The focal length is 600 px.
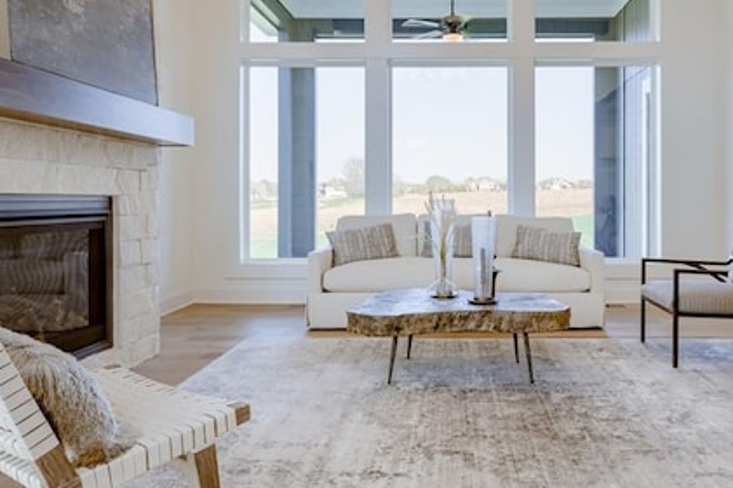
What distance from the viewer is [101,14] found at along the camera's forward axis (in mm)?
3246

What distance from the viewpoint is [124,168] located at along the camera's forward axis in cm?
374

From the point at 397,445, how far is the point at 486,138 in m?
4.13

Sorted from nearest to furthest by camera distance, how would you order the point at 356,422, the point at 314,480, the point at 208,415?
the point at 208,415
the point at 314,480
the point at 356,422

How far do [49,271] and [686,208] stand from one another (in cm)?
536

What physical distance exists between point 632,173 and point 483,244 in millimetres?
3307

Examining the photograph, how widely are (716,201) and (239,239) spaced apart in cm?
476

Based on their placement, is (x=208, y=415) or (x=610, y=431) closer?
(x=208, y=415)

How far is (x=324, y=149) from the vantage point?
241 inches

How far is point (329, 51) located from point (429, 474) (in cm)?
467

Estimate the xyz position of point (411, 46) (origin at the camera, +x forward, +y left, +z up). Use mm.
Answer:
(5795, -455, 1952)

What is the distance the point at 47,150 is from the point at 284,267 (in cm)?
317

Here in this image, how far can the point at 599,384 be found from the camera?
10.2ft

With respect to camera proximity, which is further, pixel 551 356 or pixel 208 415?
pixel 551 356

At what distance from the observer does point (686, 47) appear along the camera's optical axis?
18.0ft

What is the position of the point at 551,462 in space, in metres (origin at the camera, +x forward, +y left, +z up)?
(2.19, -0.69, -0.82)

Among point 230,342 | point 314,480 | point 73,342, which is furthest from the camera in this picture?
point 230,342

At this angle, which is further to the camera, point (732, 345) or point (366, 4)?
point (366, 4)

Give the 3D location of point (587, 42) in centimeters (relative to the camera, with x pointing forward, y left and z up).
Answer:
(569, -221, 201)

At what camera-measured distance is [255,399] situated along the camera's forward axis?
3.06 meters

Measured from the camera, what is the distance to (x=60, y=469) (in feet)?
4.51

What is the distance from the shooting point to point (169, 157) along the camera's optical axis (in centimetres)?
556

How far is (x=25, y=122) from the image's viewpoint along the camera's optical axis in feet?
9.36
